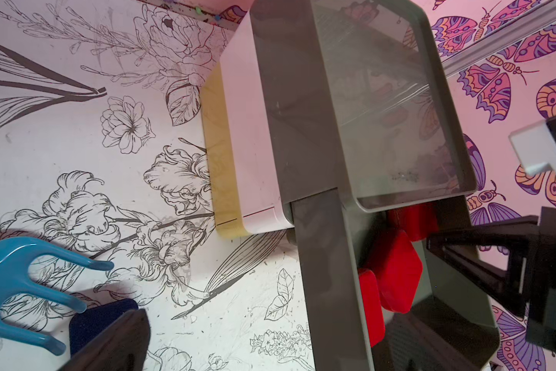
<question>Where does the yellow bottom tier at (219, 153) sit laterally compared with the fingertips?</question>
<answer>0.062m left</answer>
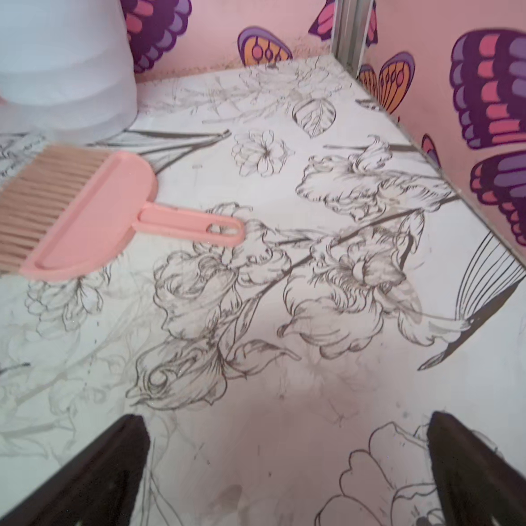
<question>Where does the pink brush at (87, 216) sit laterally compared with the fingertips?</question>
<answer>0.147m left</answer>
